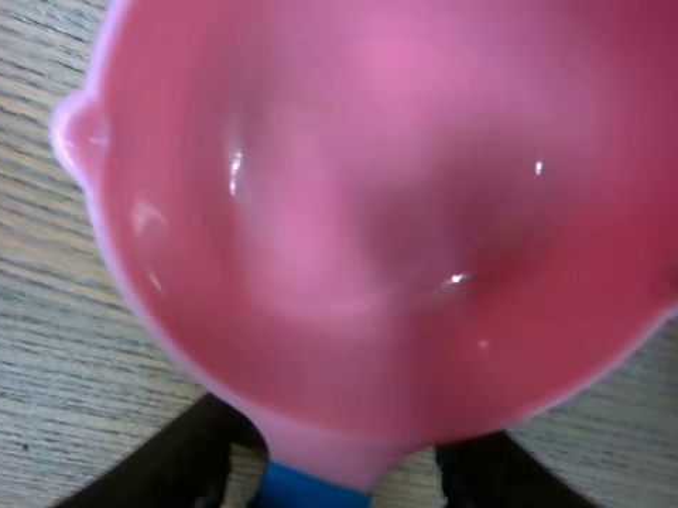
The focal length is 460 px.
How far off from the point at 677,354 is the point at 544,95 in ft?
0.23

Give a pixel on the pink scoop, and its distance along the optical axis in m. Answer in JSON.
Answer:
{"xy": [413, 212], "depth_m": 0.089}

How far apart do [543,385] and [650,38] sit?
67 mm

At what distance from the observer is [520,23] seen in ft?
0.27

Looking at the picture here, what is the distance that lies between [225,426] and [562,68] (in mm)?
94

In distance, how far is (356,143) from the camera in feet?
0.28

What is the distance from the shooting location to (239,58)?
80mm

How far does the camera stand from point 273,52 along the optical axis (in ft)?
0.26

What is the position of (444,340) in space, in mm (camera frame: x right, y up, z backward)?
(21, -17, -91)

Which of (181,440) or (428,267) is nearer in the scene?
(181,440)

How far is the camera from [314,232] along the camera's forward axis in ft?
0.29

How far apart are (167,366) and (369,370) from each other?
4.2 cm

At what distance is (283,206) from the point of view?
3.41 inches

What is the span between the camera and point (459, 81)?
8.3 cm

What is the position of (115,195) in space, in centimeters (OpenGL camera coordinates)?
(-3.8, 1.0, -7.9)

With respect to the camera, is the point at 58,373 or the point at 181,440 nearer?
the point at 181,440

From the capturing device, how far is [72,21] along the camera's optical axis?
80mm
